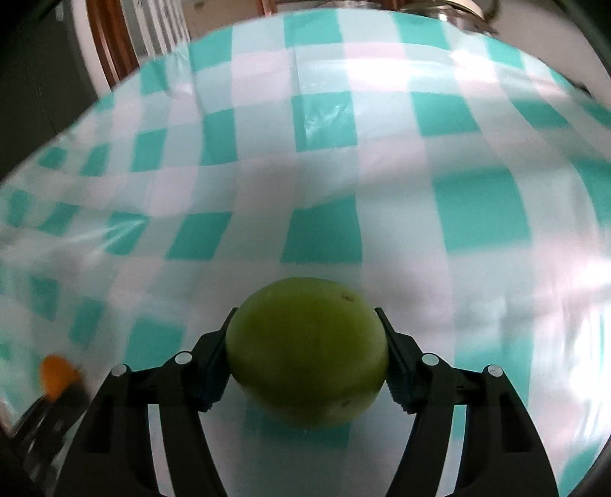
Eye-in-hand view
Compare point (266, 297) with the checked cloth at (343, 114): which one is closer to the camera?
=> Point (266, 297), by the look of it.
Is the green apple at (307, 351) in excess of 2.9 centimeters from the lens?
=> yes
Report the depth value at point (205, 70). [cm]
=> The depth is 17.3 centimeters.
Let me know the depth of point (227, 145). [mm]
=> That's 202 millimeters.
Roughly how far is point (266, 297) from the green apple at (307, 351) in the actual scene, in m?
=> 0.027 meters or so.
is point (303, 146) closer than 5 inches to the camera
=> no
